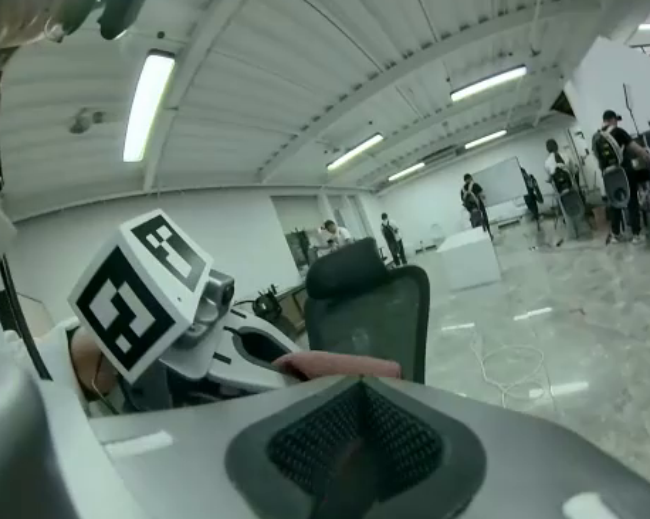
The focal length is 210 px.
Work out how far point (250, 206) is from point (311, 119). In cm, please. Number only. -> 187
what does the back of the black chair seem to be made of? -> it looks like a dark mesh fabric.
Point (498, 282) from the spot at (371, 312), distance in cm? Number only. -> 246
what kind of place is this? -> a large white indoor workspace
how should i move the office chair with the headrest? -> hold its frame and push gently
